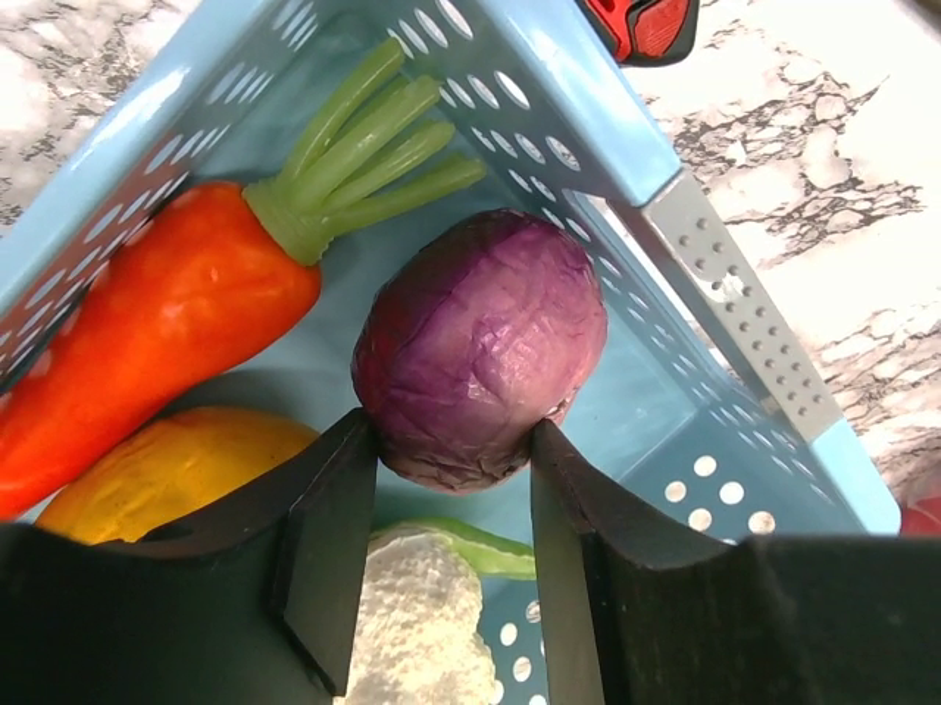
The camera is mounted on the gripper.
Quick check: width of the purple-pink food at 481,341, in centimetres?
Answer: 6.8 cm.
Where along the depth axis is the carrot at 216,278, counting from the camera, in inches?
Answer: 5.1 in.
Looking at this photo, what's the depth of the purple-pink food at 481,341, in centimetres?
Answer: 12.0 cm.
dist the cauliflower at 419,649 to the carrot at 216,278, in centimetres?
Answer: 11.4 cm.
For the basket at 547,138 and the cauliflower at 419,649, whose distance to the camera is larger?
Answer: The cauliflower.
